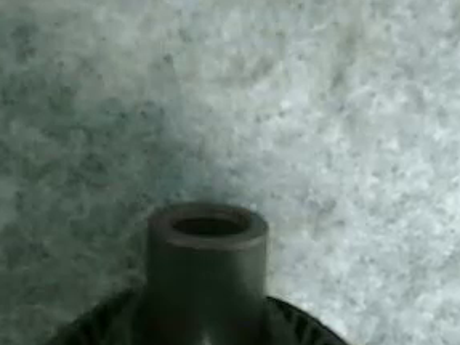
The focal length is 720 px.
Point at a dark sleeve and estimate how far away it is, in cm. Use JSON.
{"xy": [210, 263], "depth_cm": 10.2}
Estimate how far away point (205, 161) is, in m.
0.130
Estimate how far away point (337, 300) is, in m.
0.134
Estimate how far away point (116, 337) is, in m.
0.105
